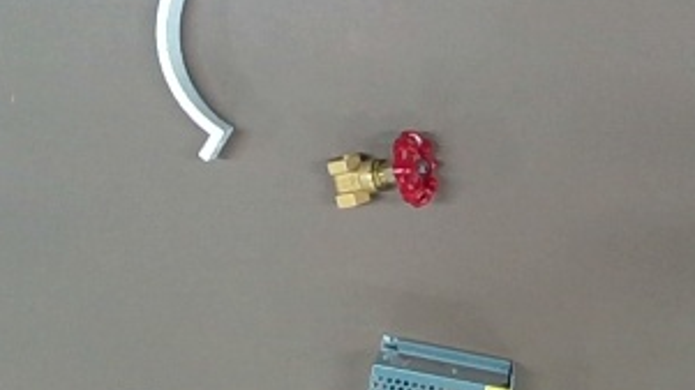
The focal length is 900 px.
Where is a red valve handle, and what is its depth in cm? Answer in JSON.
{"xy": [416, 165], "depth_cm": 60.1}
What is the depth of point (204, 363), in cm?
66.7
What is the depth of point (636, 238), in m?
0.64
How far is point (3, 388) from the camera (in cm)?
67.8
